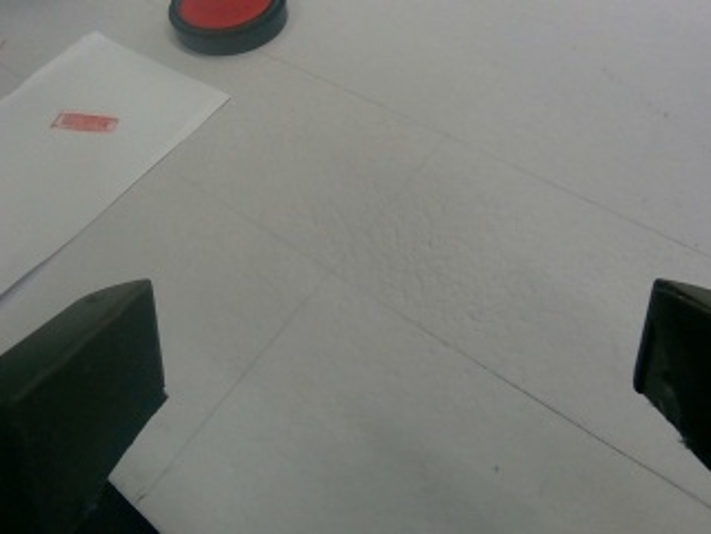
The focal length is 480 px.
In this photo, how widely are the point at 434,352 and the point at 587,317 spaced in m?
0.060

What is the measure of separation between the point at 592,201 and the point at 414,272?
0.086 meters

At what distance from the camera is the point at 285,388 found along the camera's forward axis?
176mm

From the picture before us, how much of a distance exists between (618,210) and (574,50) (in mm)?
108

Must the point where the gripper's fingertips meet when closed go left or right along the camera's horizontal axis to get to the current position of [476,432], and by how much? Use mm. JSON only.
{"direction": "right", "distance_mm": 33}

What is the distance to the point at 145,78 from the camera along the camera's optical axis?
0.267 m

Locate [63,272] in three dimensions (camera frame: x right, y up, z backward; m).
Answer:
(-0.126, -0.002, -0.206)

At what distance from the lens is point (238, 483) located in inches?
6.33

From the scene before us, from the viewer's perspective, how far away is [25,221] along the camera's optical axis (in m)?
0.220

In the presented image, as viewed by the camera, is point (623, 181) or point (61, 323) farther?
point (623, 181)

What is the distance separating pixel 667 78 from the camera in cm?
24.6

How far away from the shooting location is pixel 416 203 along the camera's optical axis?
214mm

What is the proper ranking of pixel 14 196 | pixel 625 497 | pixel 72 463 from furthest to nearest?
1. pixel 14 196
2. pixel 625 497
3. pixel 72 463

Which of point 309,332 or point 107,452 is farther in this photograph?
point 309,332

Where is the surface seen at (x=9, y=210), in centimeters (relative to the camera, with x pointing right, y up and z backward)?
(-16.2, 2.7, -22.4)

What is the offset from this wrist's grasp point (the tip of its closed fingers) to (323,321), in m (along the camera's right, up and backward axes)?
(-0.021, -0.015, -0.076)

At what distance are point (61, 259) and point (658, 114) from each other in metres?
0.286

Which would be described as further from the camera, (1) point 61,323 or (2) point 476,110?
(2) point 476,110

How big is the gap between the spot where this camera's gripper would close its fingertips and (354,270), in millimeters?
87

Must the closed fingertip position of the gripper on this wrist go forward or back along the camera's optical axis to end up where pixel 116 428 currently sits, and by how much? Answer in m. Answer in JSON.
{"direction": "back", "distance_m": 0.036}

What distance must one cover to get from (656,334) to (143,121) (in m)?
0.247

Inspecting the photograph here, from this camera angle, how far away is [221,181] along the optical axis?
0.227 m

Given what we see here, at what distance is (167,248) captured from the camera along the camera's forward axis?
20.9cm

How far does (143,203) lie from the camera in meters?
0.222

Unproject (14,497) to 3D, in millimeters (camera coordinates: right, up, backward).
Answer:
(-41, -27, -57)

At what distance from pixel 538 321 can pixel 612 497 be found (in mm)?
62

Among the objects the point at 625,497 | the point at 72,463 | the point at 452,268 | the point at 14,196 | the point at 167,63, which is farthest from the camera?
the point at 167,63
